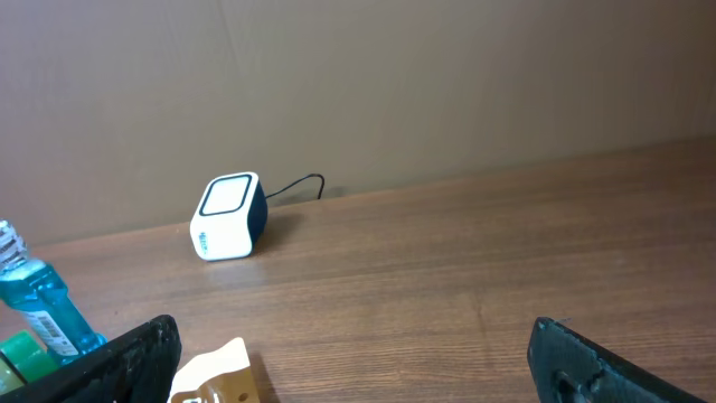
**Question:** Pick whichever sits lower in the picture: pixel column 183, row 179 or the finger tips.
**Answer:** the finger tips

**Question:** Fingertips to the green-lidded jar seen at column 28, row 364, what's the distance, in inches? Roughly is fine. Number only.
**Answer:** 15

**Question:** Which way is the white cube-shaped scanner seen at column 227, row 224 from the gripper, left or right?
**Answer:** left

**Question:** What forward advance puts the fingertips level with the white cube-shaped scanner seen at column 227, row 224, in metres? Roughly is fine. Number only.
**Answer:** 0.37

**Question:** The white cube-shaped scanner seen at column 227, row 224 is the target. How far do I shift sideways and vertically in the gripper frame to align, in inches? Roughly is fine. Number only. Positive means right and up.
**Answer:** [-7, -7]

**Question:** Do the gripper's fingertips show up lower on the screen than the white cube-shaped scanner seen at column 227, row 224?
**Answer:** yes

